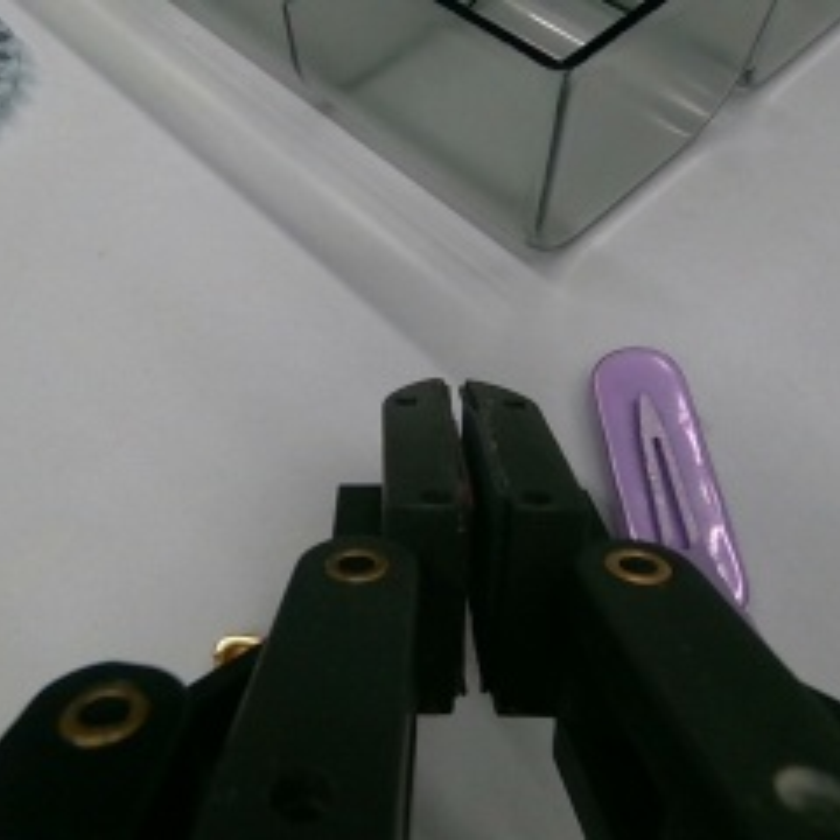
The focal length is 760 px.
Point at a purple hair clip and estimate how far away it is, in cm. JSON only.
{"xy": [673, 463], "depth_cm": 11.1}
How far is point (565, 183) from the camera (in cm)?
11.6
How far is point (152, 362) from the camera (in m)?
0.131
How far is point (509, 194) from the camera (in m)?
0.123
